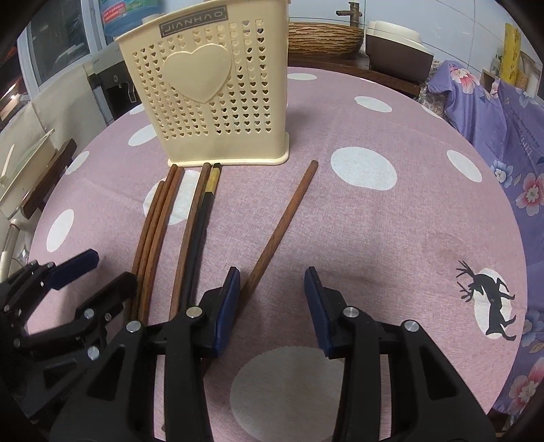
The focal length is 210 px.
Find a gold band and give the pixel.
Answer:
(212, 180)

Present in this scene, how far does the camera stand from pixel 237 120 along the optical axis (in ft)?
0.527

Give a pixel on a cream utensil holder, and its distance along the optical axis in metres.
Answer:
[211,95], 0.139 metres

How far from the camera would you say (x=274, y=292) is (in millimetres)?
124

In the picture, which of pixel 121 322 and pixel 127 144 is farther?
pixel 127 144

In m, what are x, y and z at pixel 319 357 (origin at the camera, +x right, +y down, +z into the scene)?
(0.027, 0.078, 0.098)

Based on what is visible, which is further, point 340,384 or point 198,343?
point 340,384

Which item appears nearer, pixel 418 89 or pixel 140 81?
pixel 140 81

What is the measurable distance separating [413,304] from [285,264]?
0.312ft

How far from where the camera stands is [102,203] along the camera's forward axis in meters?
0.185

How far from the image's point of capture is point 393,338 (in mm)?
63

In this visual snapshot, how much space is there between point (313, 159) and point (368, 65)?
651mm

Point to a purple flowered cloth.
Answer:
(510, 143)

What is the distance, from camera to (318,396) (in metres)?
0.083

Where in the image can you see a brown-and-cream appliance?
[397,47]

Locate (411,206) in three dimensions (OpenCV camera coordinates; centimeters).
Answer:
(12.5, -1.2, 15.8)

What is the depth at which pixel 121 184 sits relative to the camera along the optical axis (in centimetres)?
20.1

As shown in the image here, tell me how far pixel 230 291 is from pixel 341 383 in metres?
0.083

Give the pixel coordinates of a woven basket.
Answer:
[323,37]

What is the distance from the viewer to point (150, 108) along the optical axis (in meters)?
0.147

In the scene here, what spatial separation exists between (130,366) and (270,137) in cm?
18.3

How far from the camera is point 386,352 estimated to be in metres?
0.062
